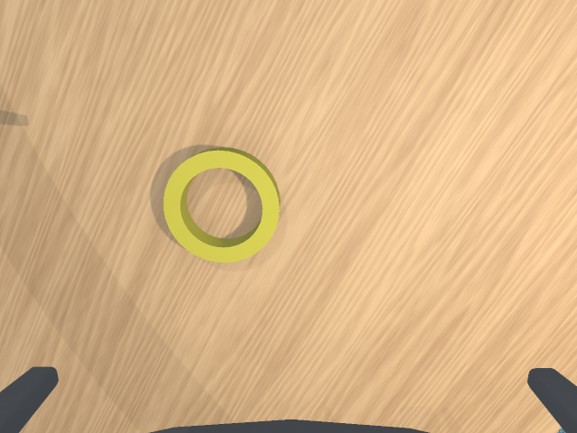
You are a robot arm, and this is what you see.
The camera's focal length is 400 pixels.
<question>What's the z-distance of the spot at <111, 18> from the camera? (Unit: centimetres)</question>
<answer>34.5</answer>
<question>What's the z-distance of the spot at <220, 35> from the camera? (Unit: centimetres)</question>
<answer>34.8</answer>
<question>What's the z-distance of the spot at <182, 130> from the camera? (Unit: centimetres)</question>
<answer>37.2</answer>
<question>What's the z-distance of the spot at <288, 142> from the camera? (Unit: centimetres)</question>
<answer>37.4</answer>
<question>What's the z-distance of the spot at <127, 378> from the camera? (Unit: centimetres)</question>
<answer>45.1</answer>
